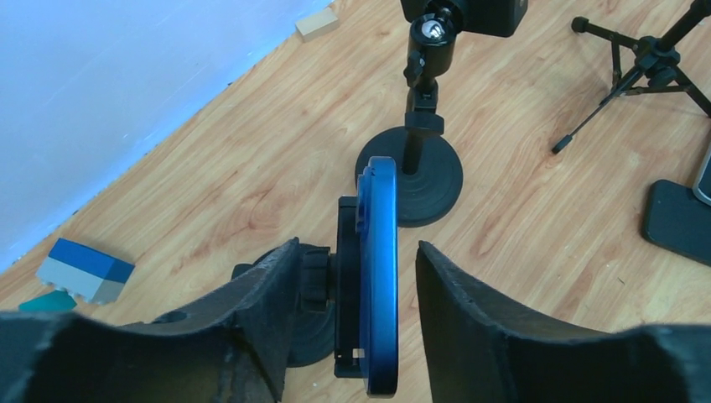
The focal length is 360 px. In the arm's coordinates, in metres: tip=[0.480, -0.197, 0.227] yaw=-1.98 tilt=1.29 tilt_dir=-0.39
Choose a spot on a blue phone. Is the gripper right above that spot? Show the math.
Blue phone: pixel (376, 226)
Where the gripper would land: (358, 247)
Offset right in the image ≈ 0.010 m
Offset up in the image ≈ -0.008 m (measured parallel to the ground, though from here the point appears above the landing spot)
Image right, in the arm's axes = (cos(yaw), sin(yaw)) = (cos(-1.98), sin(-1.98)) = (-0.398, -0.917)
Image up, in the arm's axes = (-sin(yaw), cos(yaw)) = (0.917, -0.398)
Move = offset right × image right + offset up × image up = 0.010 × (-0.398, -0.917) + (-0.008) × (0.917, -0.398) = (-0.011, -0.006) m
New position = tip + move = (0.480, -0.197) + (-0.011, -0.006) = (0.469, -0.203) m
Distance to move = √((-0.011)² + (-0.006)²) = 0.013 m
Lined up (within 0.02 m)? 0.013 < 0.02, so yes
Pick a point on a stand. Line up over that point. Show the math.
Stand: pixel (657, 59)
Where the gripper would land: (358, 247)
Offset right in the image ≈ 0.275 m
Offset up in the image ≈ 0.223 m
Image right, in the arm's axes = (cos(yaw), sin(yaw)) = (cos(-1.98), sin(-1.98)) = (-0.398, -0.917)
Image up, in the arm's axes = (-sin(yaw), cos(yaw)) = (0.917, -0.398)
Move = offset right × image right + offset up × image up = 0.275 × (-0.398, -0.917) + 0.223 × (0.917, -0.398) = (0.095, -0.341) m
New position = tip + move = (0.480, -0.197) + (0.095, -0.341) = (0.575, -0.538) m
Distance to move = √(0.095² + (-0.341)²) = 0.354 m
Lined up to begin with (within 0.02 m)? 0.354 ≥ 0.02, so no
